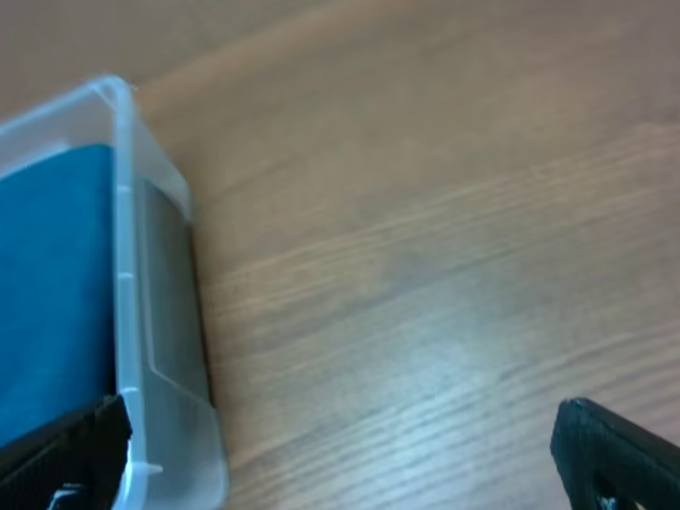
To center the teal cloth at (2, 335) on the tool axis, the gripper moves 23.6 cm to the left and 11.1 cm down.
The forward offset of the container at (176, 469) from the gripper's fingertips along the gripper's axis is 13.3 cm.
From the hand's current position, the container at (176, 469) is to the left.
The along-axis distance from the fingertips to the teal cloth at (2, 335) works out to 19.0 cm.
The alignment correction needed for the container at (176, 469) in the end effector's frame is 10.4 cm to the left and 17.3 cm down.
